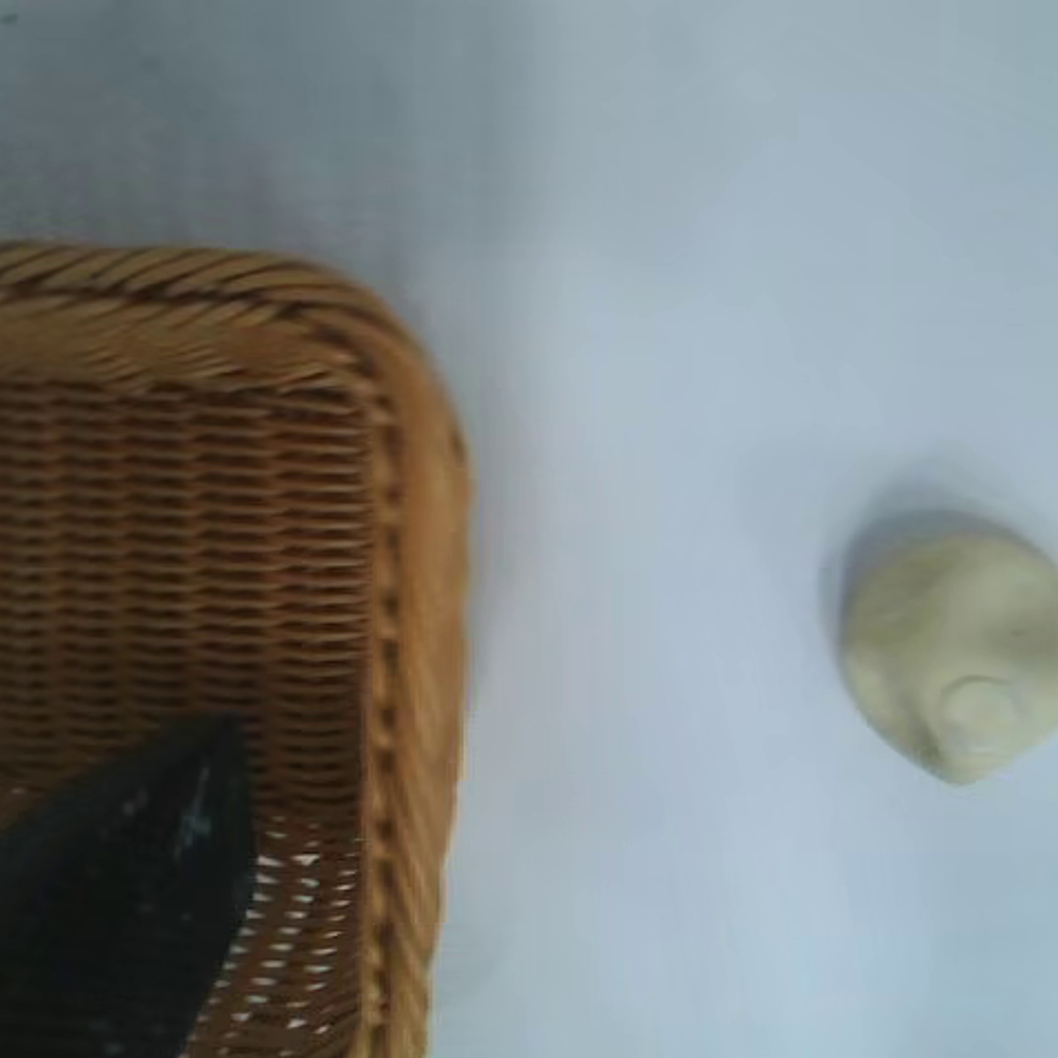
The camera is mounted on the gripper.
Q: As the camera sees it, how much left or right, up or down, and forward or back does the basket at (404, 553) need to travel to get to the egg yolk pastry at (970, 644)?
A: right: 4.7 in, then down: 0.9 in, then forward: 1.5 in
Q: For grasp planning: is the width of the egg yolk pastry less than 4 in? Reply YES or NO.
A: YES
